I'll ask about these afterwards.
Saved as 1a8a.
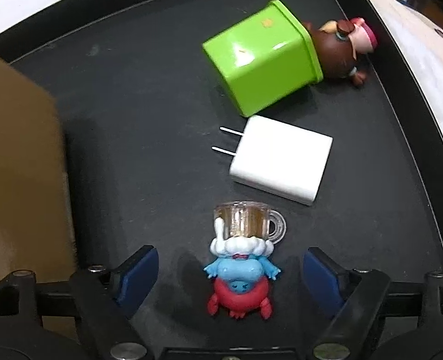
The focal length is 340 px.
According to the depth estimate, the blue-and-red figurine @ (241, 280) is 158 mm from the camera.
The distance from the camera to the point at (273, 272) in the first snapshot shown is 164 mm.
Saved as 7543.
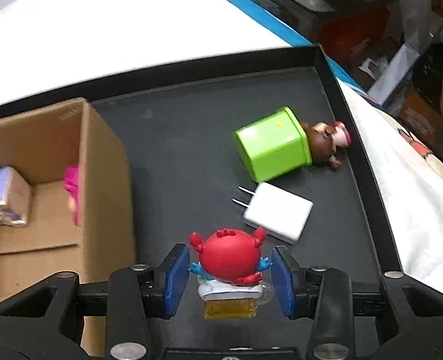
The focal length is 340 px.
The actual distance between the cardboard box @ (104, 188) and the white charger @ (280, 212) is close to 133 mm.
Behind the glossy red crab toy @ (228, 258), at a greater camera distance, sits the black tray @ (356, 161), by 162 mm.
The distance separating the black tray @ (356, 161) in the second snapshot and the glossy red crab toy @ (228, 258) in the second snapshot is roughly 204 mm.
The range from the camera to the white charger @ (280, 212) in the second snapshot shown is 267 mm.
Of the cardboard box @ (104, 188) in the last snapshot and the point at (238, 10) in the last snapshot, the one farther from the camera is the point at (238, 10) in the last snapshot.
